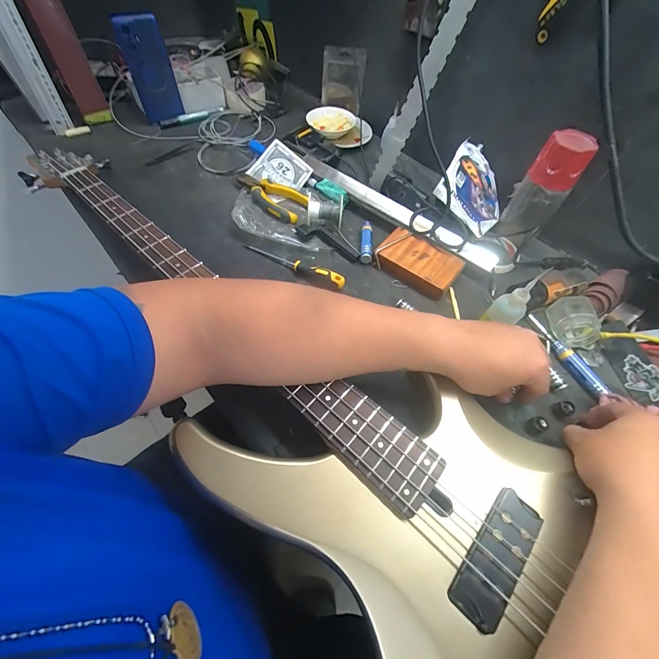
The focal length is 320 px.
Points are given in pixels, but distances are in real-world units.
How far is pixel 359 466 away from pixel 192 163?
2.046 feet

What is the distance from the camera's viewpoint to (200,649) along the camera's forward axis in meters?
0.255

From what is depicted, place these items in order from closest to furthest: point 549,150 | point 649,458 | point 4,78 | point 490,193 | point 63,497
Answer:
point 63,497 < point 649,458 < point 549,150 < point 490,193 < point 4,78

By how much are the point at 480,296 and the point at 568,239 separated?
20.7cm

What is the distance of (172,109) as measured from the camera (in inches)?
27.33

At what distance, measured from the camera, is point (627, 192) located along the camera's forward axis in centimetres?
44.7

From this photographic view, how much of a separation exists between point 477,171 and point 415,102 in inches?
5.97

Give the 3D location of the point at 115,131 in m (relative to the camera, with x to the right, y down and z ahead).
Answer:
(-0.442, -0.408, 0.655)

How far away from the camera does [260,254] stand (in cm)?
51.1

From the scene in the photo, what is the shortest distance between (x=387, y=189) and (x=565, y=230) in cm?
31.1

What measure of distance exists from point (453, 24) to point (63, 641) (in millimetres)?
731

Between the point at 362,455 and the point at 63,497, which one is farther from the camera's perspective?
the point at 362,455

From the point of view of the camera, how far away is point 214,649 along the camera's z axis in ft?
0.874

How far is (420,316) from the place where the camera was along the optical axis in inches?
12.91

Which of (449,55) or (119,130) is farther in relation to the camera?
(119,130)

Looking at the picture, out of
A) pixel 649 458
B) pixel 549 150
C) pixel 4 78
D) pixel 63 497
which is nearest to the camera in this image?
pixel 63 497

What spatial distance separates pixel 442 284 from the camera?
1.520 feet

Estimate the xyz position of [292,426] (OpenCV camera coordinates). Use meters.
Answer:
(-0.042, 0.110, 0.362)

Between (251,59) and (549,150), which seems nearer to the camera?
(549,150)

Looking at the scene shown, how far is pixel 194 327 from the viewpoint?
10.47 inches

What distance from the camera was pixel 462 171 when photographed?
51.6cm

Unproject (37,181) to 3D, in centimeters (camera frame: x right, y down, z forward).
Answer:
(-47.8, -24.3, 52.1)

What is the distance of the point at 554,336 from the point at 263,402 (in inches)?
16.09
